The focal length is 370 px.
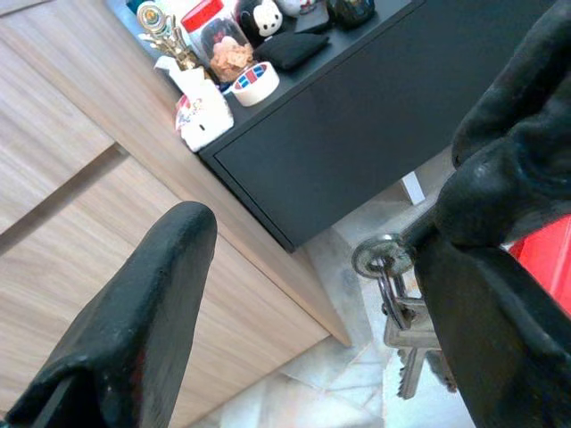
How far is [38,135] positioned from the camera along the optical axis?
1.376 ft

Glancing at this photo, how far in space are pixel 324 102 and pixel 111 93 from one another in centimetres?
36.7

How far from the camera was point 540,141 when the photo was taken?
0.065m

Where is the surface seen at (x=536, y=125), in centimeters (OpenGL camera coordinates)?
(4.5, 1.6, -6.7)

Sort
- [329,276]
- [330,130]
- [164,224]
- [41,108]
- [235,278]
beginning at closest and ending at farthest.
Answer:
[164,224] < [41,108] < [235,278] < [330,130] < [329,276]

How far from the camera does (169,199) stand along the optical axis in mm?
517

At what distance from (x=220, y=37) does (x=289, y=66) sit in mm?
205

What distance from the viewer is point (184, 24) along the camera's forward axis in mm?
754

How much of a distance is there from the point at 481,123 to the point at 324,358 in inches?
35.84

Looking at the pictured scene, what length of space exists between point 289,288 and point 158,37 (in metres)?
0.628

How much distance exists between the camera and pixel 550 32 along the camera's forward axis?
83 millimetres

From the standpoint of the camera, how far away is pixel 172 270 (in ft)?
0.230

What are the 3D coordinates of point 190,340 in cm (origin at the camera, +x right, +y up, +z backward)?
(-2.4, -3.1, -8.6)

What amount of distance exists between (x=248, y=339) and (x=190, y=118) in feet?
1.512

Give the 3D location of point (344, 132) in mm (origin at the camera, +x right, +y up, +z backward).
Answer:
(108, 160, -738)

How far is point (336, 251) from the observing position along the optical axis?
3.642 ft

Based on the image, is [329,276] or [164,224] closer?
[164,224]

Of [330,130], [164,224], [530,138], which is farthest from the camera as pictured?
[330,130]

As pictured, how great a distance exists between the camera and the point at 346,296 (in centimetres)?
98.9

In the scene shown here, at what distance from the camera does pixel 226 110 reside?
0.670 metres

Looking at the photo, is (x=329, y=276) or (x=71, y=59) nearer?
(x=71, y=59)

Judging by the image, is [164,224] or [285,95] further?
[285,95]

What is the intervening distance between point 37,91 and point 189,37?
466mm
